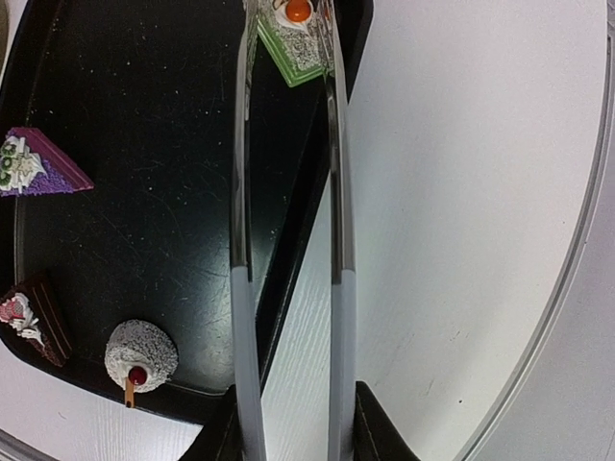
Which way, right or left, would I slide the gripper in a photo edit to move it away from the white domed cake located at column 141, row 352? -> right
If the photo is trimmed a little at a time from the top, which of the dark brown slice located at column 34, row 321 or the purple wedge located at column 42, row 170 gets cut off first? -> the purple wedge
If a scanner swept across the photo starting from its left edge, which would it reach first, the white domed cake located at column 141, row 352 or the dark brown slice located at column 34, row 321? -> the dark brown slice
Should someone who says the purple wedge located at column 42, row 170 appears right of the gripper in the wrist camera view be corrected? -> yes
Sliding the dark brown slice located at column 34, row 321 straight sideways out of the frame, which way is the longer trip, right or left? -> right
Which way should a virtual pan shift the view, right or left, so that the purple wedge located at column 42, row 170 drifts toward the edge? -> right
